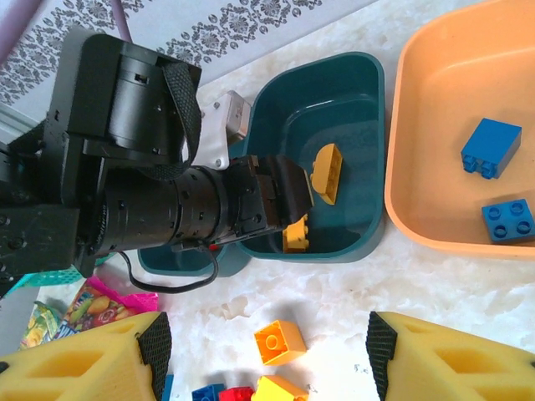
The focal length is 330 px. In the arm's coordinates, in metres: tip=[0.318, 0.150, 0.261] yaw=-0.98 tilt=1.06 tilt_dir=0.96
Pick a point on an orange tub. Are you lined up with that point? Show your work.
Orange tub: at (435, 125)
Spot straight below the gripper: (425, 362)
Offset right in the picture ≈ 0.062 m
Offset up in the picture ≈ 0.228 m
Picture right, in the arm's axes = (cos(yaw), sin(yaw)) = (cos(-0.98), sin(-0.98)) = (0.557, -0.830)
Picture up, in the arm's axes = (-sin(yaw), cos(yaw)) = (0.830, 0.557)
Move = offset right × picture right + offset up × picture up = 0.062 × (0.557, -0.830) + 0.228 × (0.830, 0.557) = (0.224, 0.076) m
Target = tip + move = (0.318, 0.150) + (0.224, 0.076) = (0.542, 0.226) m
Length of the move = √(0.224² + 0.076²) = 0.237 m
Lined up (within 0.02 m)? 0.237 ≥ 0.02, so no
